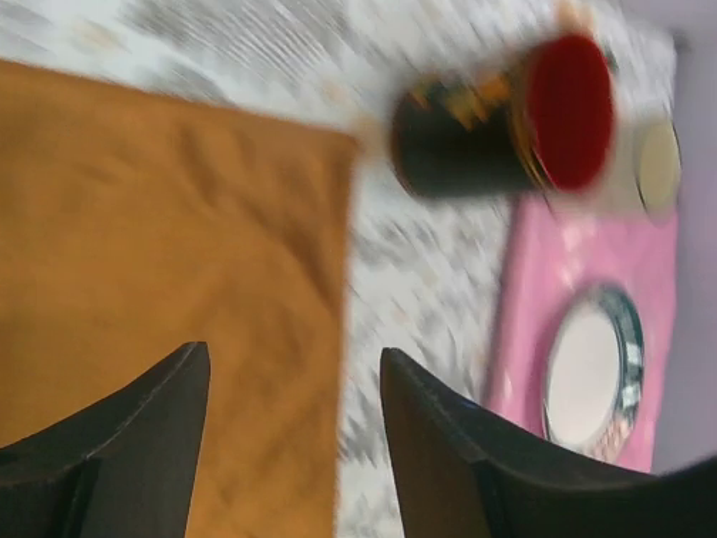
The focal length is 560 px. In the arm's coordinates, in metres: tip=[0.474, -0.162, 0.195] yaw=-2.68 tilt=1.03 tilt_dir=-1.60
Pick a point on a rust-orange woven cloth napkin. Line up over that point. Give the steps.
Rust-orange woven cloth napkin: at (60, 228)
Going straight down, the gripper lands at: (91, 317)
Offset right in the image ≈ -0.015 m
Offset up in the image ≈ 0.044 m
Image right, in the arm's axes = (cos(yaw), sin(yaw)) = (cos(-2.68), sin(-2.68)) = (-0.895, -0.445)
Image up, in the arm's axes = (-sin(yaw), cos(yaw)) = (0.445, -0.895)
Move = offset right × image right + offset up × image up = -0.015 × (-0.895, -0.445) + 0.044 × (0.445, -0.895) = (0.033, -0.033) m
New position = tip + move = (0.474, -0.162) + (0.033, -0.033) = (0.507, -0.195) m
Length of the move = √(0.033² + (-0.033)²) = 0.047 m
Lined up before the move (within 0.02 m)? 0.047 ≥ 0.02, so no
